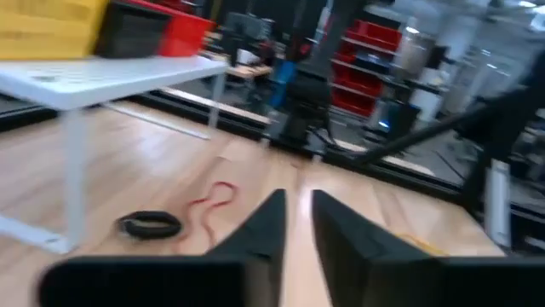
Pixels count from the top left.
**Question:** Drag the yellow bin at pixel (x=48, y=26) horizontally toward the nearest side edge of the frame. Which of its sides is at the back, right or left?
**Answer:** Right.

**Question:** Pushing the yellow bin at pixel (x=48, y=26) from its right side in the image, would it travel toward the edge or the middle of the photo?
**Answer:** The edge.

